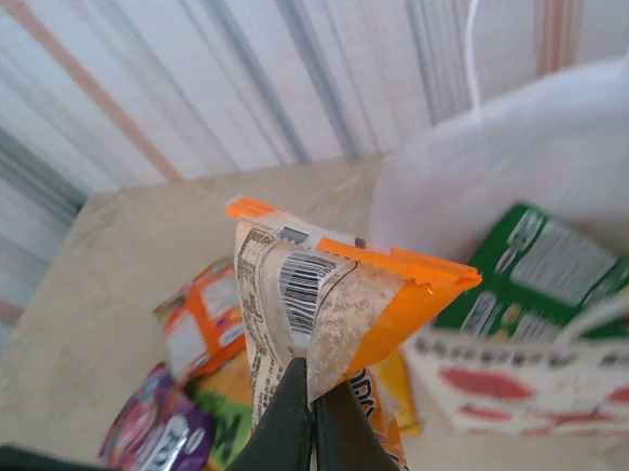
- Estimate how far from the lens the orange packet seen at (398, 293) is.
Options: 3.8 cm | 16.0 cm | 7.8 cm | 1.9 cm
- 7.8 cm
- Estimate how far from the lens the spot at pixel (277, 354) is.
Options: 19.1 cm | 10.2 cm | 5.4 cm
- 10.2 cm
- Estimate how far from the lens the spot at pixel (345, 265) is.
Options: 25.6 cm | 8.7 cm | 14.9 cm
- 8.7 cm
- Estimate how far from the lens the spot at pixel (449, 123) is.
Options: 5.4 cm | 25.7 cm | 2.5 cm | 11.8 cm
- 25.7 cm
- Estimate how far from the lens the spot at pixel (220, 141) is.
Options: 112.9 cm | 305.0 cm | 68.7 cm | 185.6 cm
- 68.7 cm
